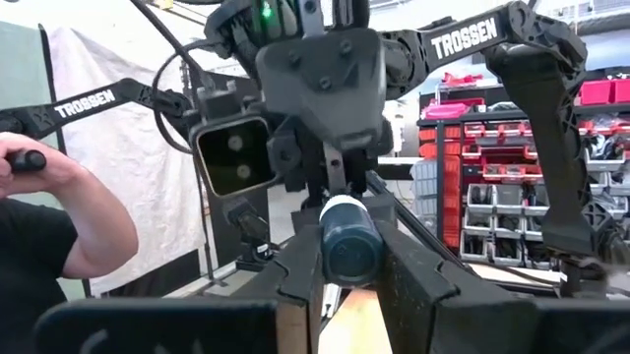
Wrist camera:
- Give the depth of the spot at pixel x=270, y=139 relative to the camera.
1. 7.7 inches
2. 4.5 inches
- 1
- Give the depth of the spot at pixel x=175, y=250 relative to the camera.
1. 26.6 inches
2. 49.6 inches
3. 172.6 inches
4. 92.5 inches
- 4
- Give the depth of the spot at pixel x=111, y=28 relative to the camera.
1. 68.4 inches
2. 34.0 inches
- 1
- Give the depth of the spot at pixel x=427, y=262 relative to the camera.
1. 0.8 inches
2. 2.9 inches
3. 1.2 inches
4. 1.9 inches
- 2
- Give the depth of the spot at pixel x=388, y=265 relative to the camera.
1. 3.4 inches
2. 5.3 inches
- 1
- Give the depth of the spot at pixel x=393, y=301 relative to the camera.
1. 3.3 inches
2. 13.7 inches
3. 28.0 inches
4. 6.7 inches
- 1
